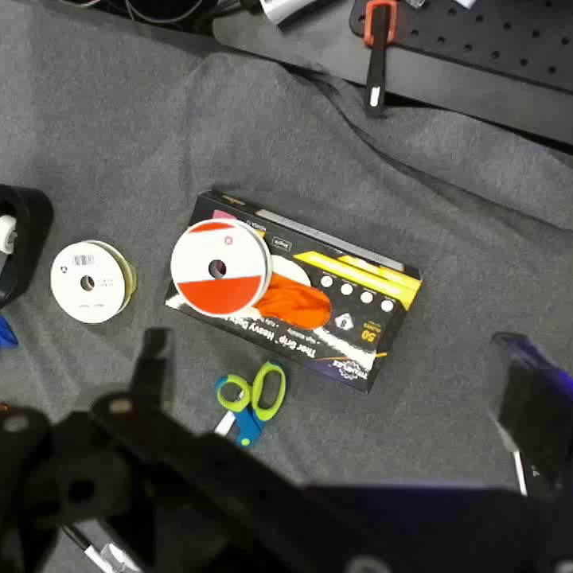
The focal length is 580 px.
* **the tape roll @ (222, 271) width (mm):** 106
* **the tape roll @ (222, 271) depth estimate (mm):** 605
